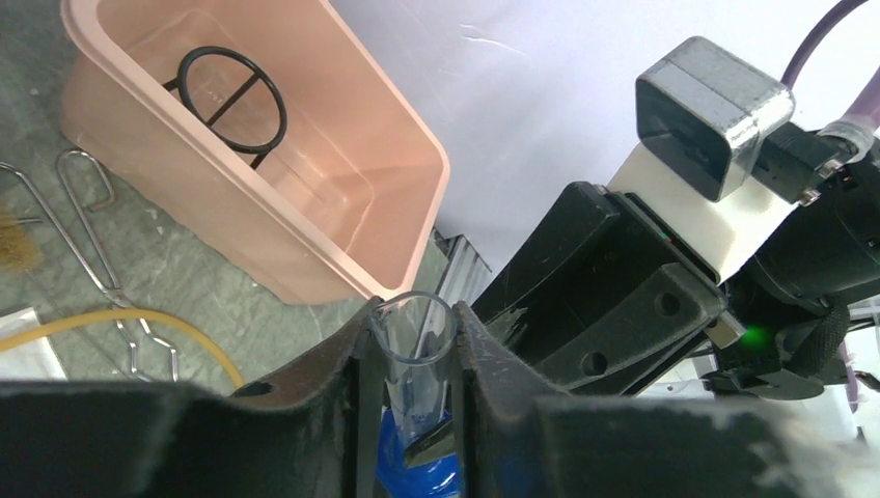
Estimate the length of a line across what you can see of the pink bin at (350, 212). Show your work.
Actual size ≈ 31.1 cm
Edge pixels: (89, 151), (443, 151)
Apparent size = 443 - 89 = 354 px
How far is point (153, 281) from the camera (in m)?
0.36
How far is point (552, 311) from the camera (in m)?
0.19
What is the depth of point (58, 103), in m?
0.34
